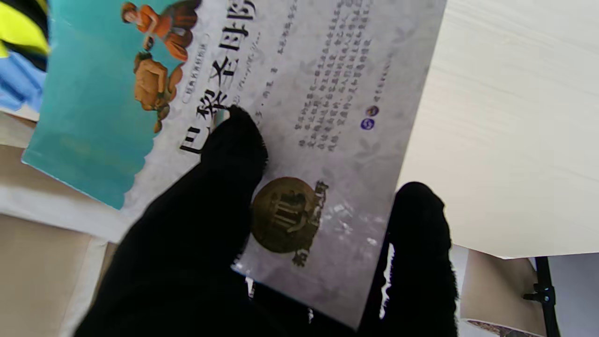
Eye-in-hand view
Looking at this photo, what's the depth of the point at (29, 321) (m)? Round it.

0.40 m

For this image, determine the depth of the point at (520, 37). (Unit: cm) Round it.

14 cm

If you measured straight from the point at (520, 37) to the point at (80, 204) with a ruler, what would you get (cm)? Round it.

64 cm

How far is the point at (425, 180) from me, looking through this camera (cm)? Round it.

31 cm

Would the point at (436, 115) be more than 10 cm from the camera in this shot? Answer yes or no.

yes

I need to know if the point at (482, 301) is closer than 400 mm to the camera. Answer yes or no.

no

